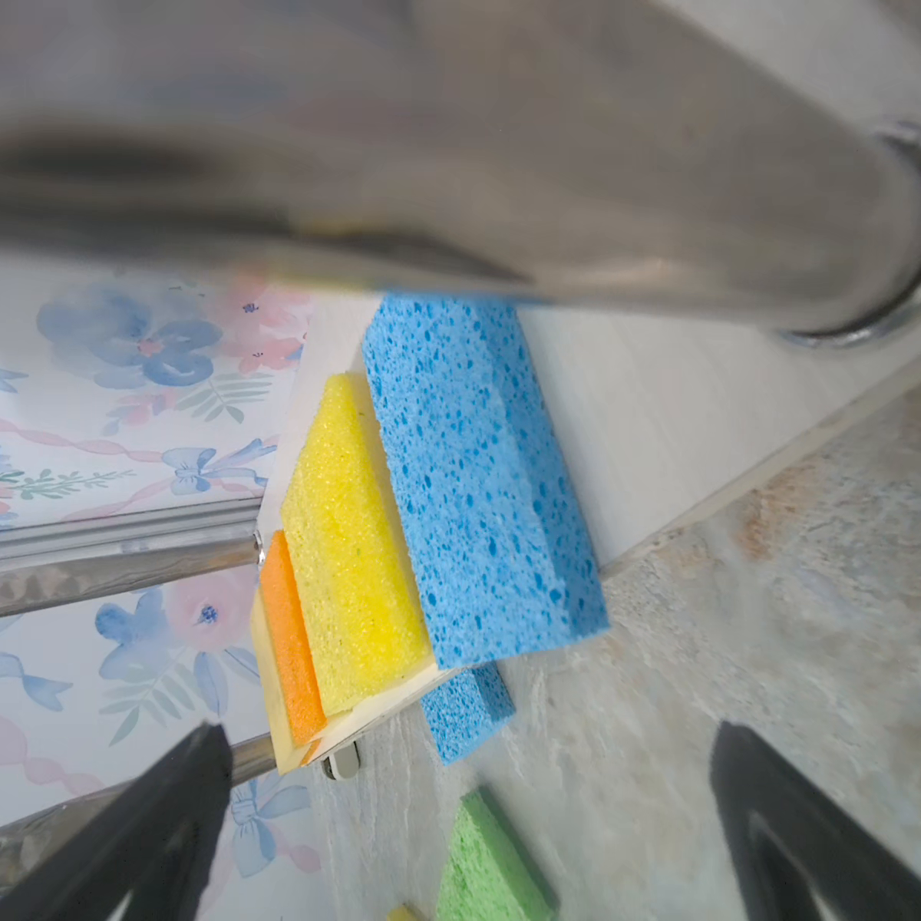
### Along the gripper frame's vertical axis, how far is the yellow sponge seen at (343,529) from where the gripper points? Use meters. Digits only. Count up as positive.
-0.037

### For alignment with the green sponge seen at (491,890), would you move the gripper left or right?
right

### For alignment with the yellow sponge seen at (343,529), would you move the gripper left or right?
left

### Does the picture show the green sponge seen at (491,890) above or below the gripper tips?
below

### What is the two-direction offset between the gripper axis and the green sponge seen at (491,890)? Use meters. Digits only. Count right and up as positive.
[0.013, -0.225]

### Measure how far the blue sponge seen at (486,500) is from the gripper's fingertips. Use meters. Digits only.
0.062

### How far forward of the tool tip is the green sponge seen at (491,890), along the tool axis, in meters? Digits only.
0.086

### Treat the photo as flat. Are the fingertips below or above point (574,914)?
above

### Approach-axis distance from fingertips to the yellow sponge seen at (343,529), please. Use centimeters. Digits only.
12.5

